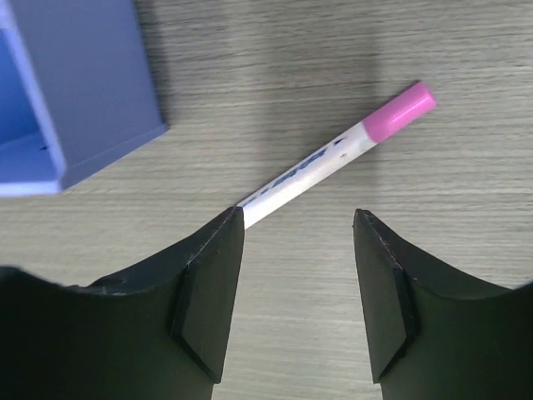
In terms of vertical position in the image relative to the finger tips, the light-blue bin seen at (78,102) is further up.
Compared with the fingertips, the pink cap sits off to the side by 4.9 centimetres to the right.
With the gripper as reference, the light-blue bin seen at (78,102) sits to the left.
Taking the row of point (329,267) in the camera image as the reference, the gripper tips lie above it.
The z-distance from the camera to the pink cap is 15.3 centimetres.
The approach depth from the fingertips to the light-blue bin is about 1.8 centimetres.
